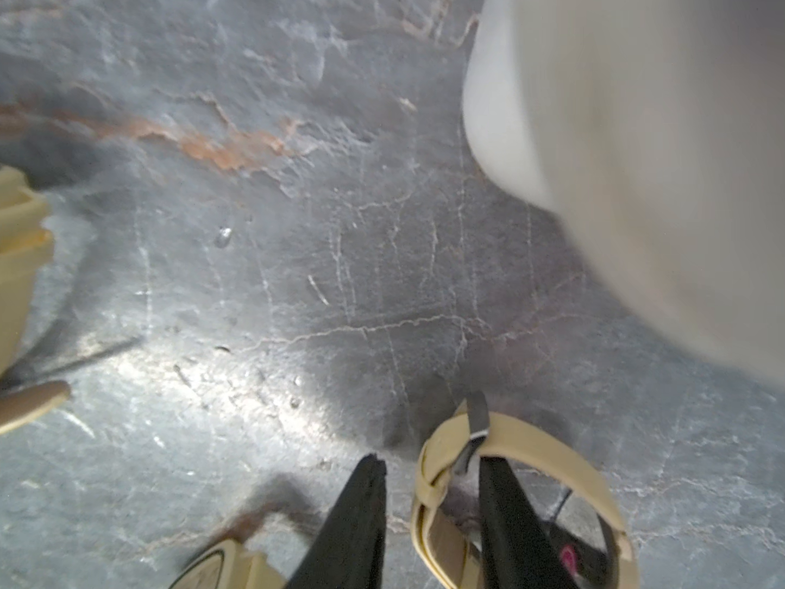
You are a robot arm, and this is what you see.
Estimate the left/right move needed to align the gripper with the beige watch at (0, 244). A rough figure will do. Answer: left by 3 in
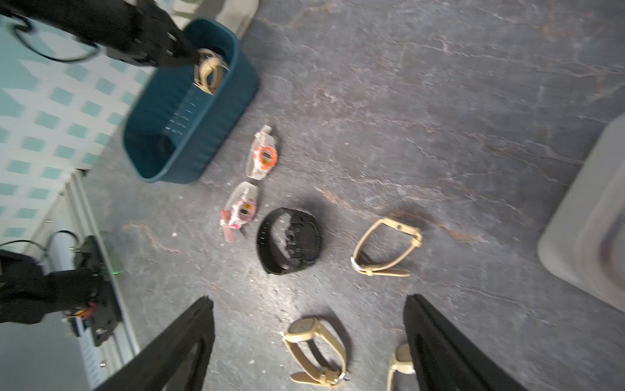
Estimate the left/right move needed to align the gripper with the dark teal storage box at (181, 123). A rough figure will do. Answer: left by 10 in
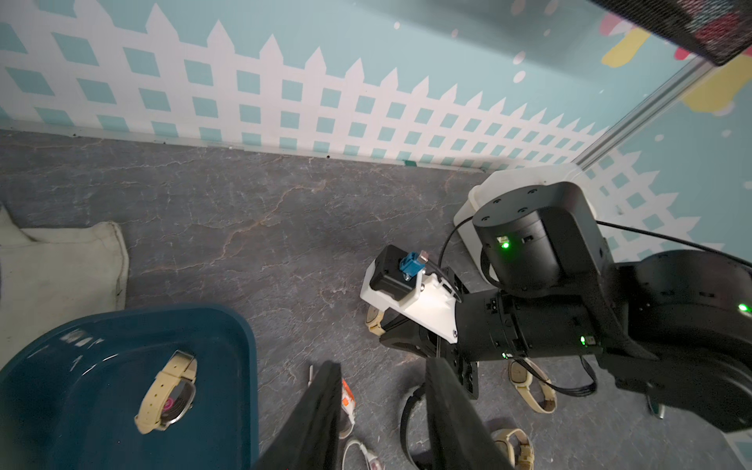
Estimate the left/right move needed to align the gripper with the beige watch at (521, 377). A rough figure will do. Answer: right by 8 in
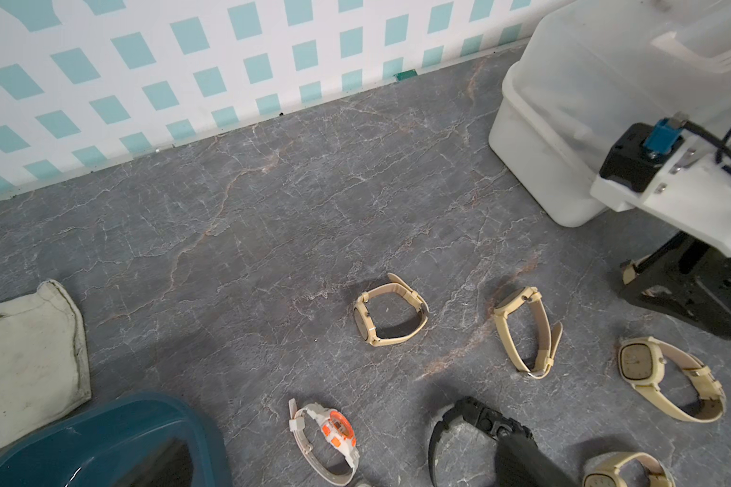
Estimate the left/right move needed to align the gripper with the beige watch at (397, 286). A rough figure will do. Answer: right by 2 in
